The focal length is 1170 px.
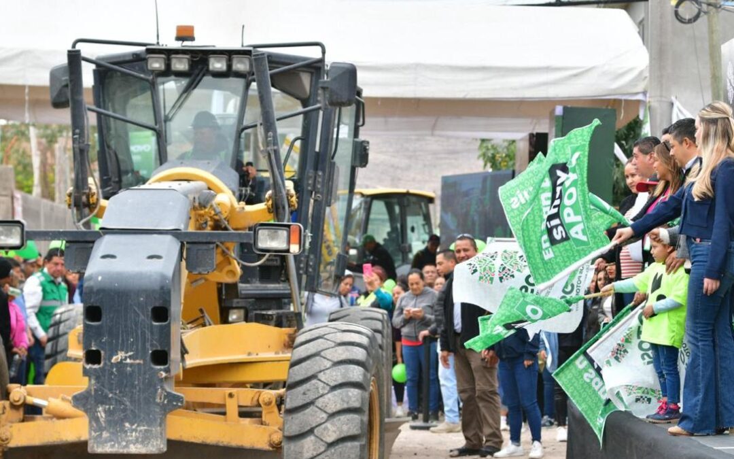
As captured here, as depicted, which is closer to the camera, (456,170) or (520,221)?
(520,221)

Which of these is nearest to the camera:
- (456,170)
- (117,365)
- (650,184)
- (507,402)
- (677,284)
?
(117,365)

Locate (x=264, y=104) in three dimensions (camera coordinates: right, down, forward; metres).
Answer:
(-0.63, -0.77, 7.20)

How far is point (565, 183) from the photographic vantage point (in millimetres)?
7391

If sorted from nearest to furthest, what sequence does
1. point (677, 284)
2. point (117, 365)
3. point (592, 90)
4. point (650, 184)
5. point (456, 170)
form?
point (117, 365) → point (677, 284) → point (650, 184) → point (592, 90) → point (456, 170)

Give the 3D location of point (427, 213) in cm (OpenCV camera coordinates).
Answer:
(123, -32, 2386)

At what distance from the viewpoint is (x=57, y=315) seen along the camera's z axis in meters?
10.8

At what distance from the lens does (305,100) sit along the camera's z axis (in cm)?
844

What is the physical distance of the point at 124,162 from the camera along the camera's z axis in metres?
8.24

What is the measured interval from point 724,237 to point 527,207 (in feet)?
5.02

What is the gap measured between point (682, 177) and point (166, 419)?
3.60 m

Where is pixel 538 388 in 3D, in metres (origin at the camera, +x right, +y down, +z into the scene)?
(1.98, 1.83, 13.48)

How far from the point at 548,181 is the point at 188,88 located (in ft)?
8.12

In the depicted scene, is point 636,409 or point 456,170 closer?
point 636,409

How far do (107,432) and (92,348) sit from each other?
1.32 ft

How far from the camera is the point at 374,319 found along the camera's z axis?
361 inches

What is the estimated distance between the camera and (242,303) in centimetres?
782

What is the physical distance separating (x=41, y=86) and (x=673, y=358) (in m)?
8.45

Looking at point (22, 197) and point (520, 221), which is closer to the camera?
point (520, 221)

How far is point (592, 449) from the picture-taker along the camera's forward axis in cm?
792

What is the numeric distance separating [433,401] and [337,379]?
778 centimetres

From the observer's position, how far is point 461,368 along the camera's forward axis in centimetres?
1141

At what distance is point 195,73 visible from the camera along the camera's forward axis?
25.7ft
